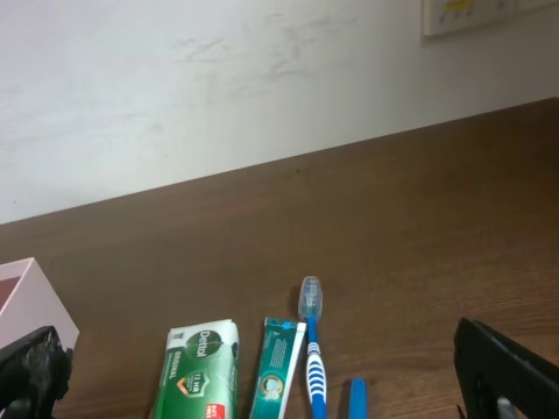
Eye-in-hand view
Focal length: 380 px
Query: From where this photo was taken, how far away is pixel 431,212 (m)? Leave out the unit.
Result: 0.433
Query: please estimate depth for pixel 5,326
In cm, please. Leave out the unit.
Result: 24.8
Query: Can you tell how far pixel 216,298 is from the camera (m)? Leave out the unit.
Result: 0.363
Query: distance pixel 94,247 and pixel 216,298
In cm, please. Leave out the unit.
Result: 22.0
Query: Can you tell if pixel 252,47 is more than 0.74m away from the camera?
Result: No
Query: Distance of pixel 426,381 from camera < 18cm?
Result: No
